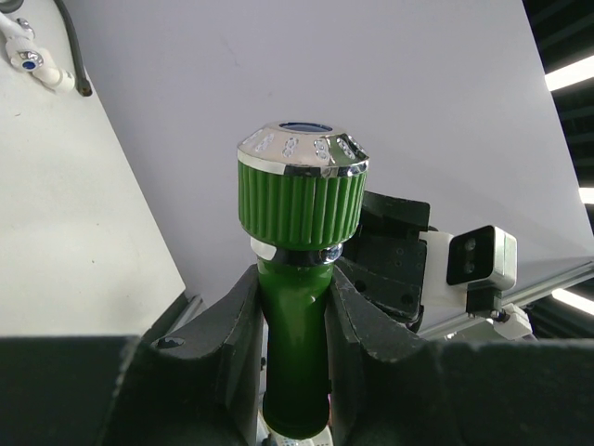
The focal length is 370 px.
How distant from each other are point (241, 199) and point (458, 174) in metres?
0.825

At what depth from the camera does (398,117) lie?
0.809 metres

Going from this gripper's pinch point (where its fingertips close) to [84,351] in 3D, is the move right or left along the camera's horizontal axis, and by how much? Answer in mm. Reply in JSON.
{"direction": "left", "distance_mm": 18}

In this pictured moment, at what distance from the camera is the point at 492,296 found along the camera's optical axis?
246 millimetres

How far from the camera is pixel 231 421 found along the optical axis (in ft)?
0.222

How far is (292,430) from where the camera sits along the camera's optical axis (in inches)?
4.53

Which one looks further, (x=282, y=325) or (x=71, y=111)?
(x=71, y=111)

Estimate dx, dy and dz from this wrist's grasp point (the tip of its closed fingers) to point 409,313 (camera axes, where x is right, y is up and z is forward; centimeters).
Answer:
(7.4, -3.8, 8.7)

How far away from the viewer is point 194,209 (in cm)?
82.4

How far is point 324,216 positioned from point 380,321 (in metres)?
0.032

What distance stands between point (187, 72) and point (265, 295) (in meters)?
0.789

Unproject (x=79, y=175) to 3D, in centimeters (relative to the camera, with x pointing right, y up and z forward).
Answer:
(-33.7, 8.2, 55.4)

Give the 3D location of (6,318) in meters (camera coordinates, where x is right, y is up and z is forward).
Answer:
(-0.275, -0.084, 0.338)

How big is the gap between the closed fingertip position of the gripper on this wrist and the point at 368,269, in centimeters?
10.8

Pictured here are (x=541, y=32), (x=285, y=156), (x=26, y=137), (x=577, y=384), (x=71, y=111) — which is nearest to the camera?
(x=577, y=384)

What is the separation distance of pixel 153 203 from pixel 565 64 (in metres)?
2.599

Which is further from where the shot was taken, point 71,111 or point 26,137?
point 71,111

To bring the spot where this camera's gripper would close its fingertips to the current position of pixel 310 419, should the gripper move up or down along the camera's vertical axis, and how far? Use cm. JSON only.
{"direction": "down", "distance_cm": 4.4}

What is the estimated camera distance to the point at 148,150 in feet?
2.623

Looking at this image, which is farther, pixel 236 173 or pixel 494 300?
pixel 236 173

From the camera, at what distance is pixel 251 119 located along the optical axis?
80.0 cm

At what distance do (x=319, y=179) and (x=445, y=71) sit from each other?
0.838 m

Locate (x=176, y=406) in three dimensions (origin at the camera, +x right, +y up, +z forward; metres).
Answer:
(-0.016, -0.023, 0.046)

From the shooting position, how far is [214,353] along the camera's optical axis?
61 mm

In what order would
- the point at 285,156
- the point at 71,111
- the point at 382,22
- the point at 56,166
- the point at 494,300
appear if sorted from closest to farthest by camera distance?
1. the point at 285,156
2. the point at 494,300
3. the point at 56,166
4. the point at 71,111
5. the point at 382,22

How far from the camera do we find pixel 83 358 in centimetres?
3.3

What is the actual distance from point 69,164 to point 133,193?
18.6cm
